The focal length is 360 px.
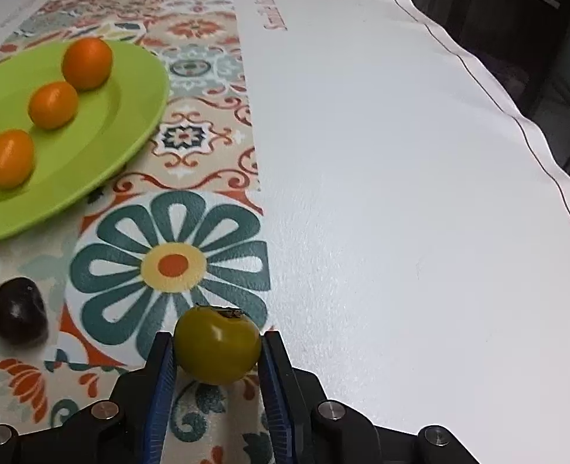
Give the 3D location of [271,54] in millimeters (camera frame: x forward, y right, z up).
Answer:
(289, -6, 154)

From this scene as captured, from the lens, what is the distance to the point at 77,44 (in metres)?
0.200

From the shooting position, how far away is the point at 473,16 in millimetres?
1497

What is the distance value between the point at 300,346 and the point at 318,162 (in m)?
0.110

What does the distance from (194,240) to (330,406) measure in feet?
0.355

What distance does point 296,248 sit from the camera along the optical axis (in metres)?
0.172

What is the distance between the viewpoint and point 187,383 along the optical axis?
12.7cm

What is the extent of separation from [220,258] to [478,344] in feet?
0.442

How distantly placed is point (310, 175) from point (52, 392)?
0.558 ft

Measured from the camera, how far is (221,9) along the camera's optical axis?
1.169 feet

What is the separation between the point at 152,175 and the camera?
187 mm

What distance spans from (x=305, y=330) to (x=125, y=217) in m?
0.102

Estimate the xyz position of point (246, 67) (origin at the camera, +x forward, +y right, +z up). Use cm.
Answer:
(27.1, -2.7, 13.3)

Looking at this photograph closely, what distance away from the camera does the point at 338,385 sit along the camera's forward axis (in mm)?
136

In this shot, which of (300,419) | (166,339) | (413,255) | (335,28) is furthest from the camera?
(335,28)

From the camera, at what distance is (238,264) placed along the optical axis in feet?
0.531

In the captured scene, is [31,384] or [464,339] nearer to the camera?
[31,384]

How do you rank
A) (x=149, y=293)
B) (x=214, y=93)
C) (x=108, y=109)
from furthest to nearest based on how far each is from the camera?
1. (x=214, y=93)
2. (x=108, y=109)
3. (x=149, y=293)

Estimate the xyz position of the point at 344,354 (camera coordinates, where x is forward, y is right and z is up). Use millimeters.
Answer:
(145, 26, -50)

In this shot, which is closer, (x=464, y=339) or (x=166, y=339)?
(x=166, y=339)

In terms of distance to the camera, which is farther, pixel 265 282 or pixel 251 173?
pixel 251 173

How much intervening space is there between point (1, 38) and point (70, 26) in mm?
113

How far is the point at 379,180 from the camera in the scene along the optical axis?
0.210 meters
